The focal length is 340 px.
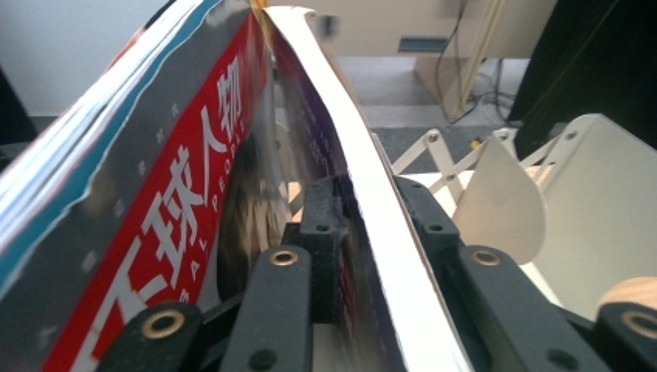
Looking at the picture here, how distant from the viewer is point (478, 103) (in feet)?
6.128

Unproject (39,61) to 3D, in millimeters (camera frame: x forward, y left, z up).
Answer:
(1258, 1093, 471)

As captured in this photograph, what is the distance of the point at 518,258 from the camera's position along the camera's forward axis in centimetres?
27.5

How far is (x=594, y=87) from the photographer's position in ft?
4.162

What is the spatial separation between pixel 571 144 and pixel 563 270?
0.128 meters

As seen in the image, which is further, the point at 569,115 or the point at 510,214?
the point at 569,115

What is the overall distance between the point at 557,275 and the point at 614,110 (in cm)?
138.7

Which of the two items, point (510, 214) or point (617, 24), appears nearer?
point (510, 214)

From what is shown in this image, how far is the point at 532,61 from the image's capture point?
1.264 m

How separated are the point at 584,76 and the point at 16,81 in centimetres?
216.6

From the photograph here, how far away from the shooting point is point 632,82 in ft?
4.106

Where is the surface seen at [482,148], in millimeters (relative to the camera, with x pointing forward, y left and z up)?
(306, -140, 35)

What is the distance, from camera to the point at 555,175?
0.341 metres

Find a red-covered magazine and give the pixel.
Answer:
(178,202)

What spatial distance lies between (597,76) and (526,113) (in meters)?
0.256

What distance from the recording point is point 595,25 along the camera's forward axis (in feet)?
3.676

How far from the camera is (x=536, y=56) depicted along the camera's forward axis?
1238mm
